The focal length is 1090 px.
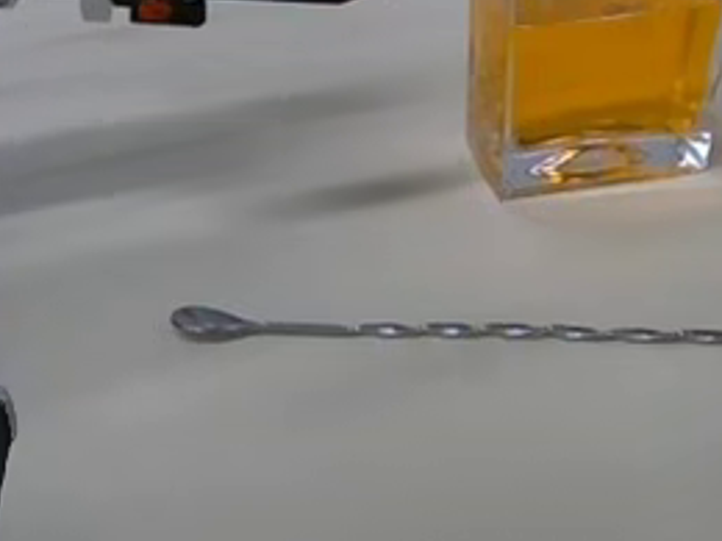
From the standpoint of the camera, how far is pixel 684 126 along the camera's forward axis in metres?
0.446

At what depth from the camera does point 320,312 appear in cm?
39.9

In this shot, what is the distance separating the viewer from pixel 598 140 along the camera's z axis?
0.442 m

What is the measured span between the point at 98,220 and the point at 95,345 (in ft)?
0.264

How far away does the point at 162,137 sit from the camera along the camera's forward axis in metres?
0.502

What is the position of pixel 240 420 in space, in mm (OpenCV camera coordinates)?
(-40, 50, 353)

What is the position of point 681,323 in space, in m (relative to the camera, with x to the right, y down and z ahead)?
(0.113, 0.019, 0.391)

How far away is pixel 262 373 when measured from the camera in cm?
37.2

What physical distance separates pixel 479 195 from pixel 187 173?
0.417 feet

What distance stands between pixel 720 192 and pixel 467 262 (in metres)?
0.112

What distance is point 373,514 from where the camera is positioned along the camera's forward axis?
322 mm

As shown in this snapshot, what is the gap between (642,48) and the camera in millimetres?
422

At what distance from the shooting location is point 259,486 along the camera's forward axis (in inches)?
13.03

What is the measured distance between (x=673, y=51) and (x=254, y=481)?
0.756 ft

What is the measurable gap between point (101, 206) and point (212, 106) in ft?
0.314

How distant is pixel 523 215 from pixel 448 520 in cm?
16.2

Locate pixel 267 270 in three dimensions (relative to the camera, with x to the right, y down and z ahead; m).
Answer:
(-0.036, 0.001, 0.420)

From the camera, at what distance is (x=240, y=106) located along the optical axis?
1.724ft
